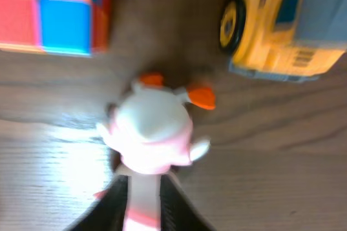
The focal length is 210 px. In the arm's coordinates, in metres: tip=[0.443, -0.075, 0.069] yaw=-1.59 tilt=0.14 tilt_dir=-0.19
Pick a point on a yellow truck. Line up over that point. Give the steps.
Yellow truck: pixel (280, 31)
Where the gripper would land: (141, 156)
Offset right in the picture ≈ 0.063 m
Offset up in the picture ≈ 0.070 m
Picture right, in the arm's axes = (cos(yaw), sin(yaw)) = (cos(-1.59), sin(-1.59)) = (-0.019, -1.000)
Picture up, in the arm's axes = (-sin(yaw), cos(yaw)) = (1.000, -0.019)
Move = offset right × picture right + offset up × picture up = 0.063 × (-0.019, -1.000) + 0.070 × (1.000, -0.019) = (0.069, -0.064) m
Target = tip + move = (0.443, -0.075) + (0.069, -0.064) = (0.512, -0.139) m
Length of the move = √(0.069² + (-0.064)²) = 0.094 m
Lined up before the move (within 0.02 m)? 0.094 ≥ 0.02, so no
